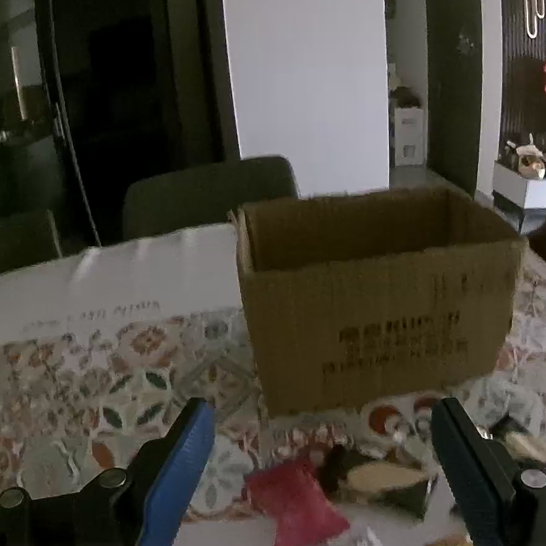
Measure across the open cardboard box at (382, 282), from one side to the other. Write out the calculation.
True size ≈ 20.4 cm
Opposite edges: (374, 191), (394, 395)
Size in the image = √((394 − 374)² + (395 − 191)²) = 205 px
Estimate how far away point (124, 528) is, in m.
0.061
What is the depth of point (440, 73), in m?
2.786
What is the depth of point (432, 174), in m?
3.295
